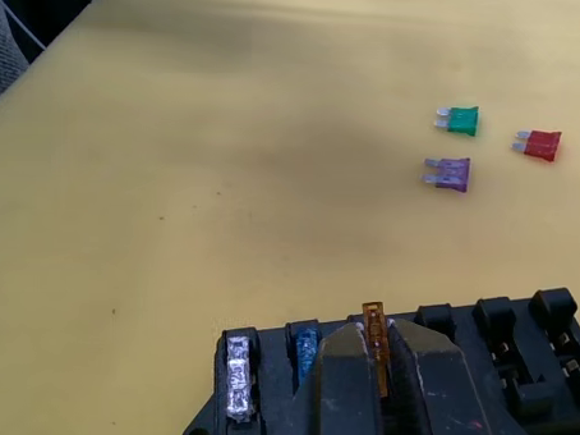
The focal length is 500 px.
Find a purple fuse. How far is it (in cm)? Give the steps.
Location: (451, 174)
Opposite edges: (427, 174), (469, 174)
Span in the image = 469 - 427 = 42 px
Real span ~ 1.7 cm
Depth = focal length * real span / span in the image = 500 * 1.7 / 42 = 20.2 cm
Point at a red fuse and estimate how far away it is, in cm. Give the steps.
Location: (542, 143)
Opposite edges: (518, 137), (556, 147)
Span in the image = sqrt((556 - 518)**2 + (147 - 137)**2) = 39 px
Real span ~ 1.8 cm
Depth = focal length * real span / span in the image = 500 * 1.8 / 39 = 23.1 cm
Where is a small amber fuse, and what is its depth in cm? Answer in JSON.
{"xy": [372, 310], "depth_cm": 12.1}
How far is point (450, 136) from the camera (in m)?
0.23
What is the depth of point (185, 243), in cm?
17.9
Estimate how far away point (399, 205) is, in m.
0.20
